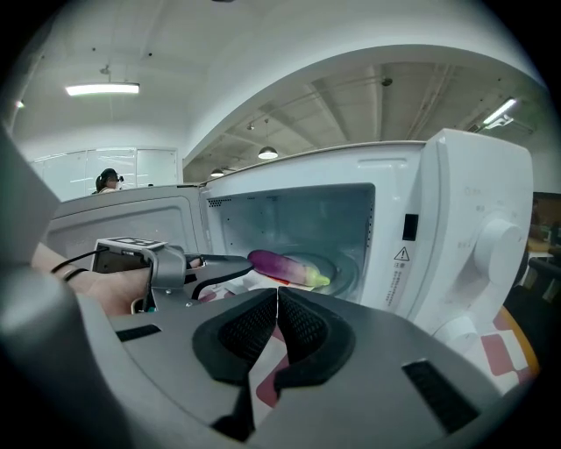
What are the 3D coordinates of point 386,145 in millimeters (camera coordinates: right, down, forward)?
(87, -63, 82)

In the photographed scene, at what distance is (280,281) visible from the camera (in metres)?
0.229

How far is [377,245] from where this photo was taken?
0.334 ft

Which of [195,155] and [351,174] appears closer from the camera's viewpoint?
[351,174]

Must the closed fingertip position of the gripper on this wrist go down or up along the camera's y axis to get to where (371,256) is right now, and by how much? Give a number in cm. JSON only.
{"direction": "up", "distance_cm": 2.1}

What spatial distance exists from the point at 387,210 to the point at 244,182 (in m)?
0.171

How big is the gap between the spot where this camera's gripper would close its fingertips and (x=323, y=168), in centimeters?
11.5

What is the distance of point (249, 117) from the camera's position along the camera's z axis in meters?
2.888

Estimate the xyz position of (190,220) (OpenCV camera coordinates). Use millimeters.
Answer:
(-179, -3, 235)

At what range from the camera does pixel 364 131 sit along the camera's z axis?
367.5 cm

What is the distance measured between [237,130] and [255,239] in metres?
4.250

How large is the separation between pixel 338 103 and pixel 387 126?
203.4 centimetres

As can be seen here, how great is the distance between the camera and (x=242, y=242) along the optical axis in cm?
36.5

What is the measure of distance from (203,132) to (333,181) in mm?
2704

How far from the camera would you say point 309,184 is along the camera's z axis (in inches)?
5.06

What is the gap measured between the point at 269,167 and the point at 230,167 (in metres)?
6.222

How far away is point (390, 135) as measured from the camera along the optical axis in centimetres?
348.7

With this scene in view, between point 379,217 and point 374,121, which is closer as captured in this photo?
point 379,217

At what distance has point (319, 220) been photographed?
0.391m

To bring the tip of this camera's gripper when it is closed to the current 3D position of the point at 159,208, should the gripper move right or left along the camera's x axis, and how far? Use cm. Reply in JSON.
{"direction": "left", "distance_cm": 21.0}

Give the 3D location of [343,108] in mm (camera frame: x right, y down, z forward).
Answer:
(1754, -3172, 2812)

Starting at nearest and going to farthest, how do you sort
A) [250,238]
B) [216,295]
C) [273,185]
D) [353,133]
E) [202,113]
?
1. [273,185]
2. [216,295]
3. [250,238]
4. [202,113]
5. [353,133]

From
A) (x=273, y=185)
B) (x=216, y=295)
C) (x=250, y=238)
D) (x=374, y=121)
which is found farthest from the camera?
(x=374, y=121)

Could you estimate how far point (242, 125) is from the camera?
10.494 feet

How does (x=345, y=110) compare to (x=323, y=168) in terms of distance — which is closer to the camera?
(x=323, y=168)

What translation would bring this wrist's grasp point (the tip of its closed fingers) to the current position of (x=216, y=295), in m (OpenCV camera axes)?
(-0.144, 0.121, 0.168)

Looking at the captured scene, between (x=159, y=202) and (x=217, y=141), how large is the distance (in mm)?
4818
